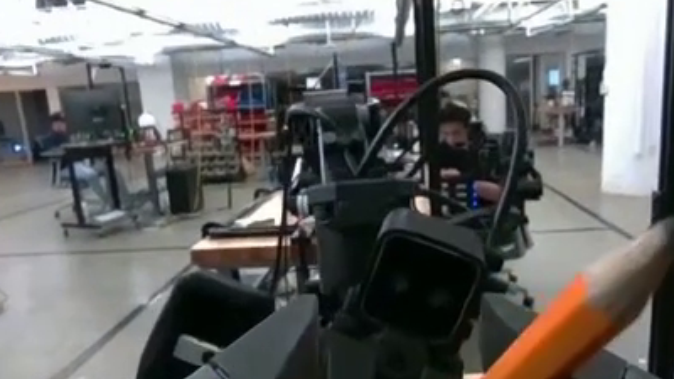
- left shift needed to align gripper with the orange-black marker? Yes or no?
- no
